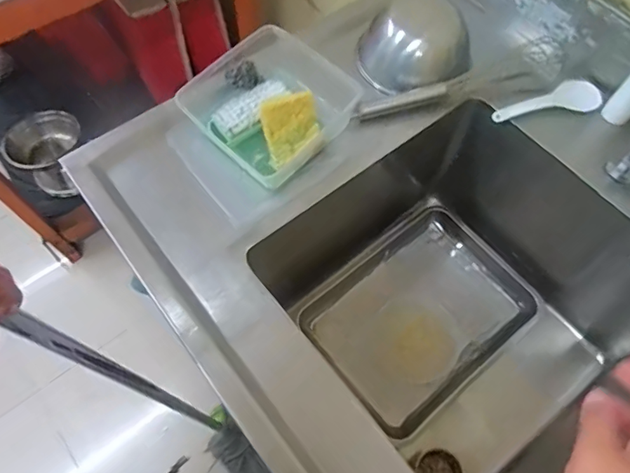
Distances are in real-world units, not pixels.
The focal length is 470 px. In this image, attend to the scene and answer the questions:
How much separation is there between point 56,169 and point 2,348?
506 mm

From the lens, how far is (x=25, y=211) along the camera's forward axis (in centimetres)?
132.5

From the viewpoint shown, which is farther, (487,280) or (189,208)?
(487,280)

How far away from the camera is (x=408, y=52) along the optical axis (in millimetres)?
738

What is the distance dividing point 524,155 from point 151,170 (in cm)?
68.0

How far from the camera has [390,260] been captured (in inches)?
36.33

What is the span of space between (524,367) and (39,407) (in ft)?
4.081

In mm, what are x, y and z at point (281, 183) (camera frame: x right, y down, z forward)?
(-47, -74, 661)

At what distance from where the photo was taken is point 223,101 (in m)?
0.697

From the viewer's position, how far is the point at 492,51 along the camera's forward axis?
0.867 m

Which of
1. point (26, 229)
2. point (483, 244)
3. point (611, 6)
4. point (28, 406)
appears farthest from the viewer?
point (26, 229)

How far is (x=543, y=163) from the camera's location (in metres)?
0.900

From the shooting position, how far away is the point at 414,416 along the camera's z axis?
804mm

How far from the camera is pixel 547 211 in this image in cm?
91.3

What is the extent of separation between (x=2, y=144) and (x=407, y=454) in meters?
1.362

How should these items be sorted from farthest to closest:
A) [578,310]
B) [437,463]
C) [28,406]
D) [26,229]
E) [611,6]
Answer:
1. [26,229]
2. [28,406]
3. [578,310]
4. [437,463]
5. [611,6]

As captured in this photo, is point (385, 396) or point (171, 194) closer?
point (171, 194)

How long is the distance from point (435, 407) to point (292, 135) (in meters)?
0.509

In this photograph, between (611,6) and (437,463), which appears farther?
(437,463)

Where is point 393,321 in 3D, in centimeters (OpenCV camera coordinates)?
(14.2, 15.3, 85.8)

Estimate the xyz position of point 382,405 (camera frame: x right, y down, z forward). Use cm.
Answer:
(11.5, 29.0, 81.7)

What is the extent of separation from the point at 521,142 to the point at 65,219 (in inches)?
46.48

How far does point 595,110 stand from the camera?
2.396 feet
